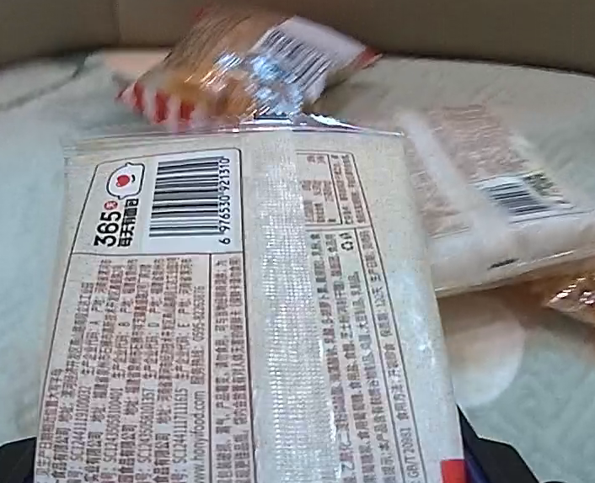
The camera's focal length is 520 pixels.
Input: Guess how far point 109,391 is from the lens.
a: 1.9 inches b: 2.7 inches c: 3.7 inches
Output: c
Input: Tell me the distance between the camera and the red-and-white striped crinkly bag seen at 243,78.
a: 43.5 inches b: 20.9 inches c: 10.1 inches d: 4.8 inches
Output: c
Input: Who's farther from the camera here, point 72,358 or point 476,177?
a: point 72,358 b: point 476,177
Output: b
